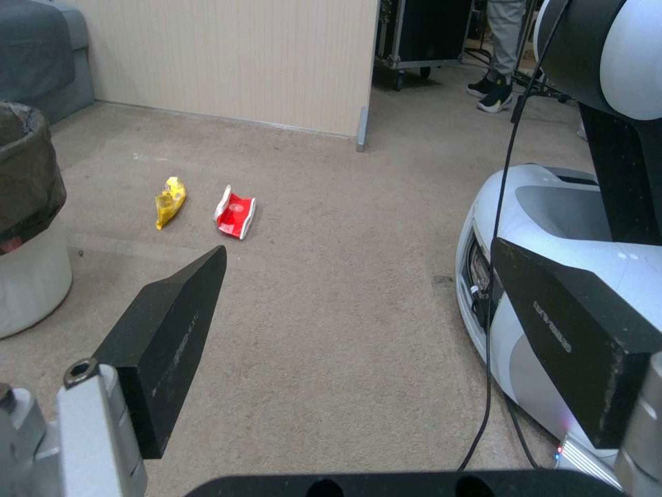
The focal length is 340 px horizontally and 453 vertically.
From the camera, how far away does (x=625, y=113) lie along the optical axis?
46.6 cm

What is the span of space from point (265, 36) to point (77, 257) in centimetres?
94.9

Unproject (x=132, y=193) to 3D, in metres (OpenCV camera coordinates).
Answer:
(-0.610, -0.128, 1.019)

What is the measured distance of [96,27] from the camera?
4.567 feet

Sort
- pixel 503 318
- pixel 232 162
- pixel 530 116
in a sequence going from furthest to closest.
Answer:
pixel 530 116 > pixel 232 162 > pixel 503 318

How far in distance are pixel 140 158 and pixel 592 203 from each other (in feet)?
4.259

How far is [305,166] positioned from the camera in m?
1.260

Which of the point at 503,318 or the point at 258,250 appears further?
the point at 258,250

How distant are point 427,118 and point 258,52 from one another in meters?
0.931

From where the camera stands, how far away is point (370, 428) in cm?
55.0

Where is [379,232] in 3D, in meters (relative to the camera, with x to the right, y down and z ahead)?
(0.139, -0.039, 1.009)

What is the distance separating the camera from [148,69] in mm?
1461

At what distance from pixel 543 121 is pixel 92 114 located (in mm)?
2428

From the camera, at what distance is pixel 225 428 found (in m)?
0.512

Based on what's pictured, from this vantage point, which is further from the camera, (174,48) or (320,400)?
(174,48)

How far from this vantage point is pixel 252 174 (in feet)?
3.828

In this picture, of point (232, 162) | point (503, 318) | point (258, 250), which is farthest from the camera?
point (232, 162)

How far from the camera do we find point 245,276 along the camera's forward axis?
803 millimetres

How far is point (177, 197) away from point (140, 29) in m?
0.771

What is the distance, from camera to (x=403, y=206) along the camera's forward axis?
1.136 meters

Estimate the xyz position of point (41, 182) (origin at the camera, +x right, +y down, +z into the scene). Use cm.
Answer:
(-52.2, -9.0, 59.6)

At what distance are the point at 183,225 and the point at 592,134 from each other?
3.095 ft

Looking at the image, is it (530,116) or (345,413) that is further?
(530,116)
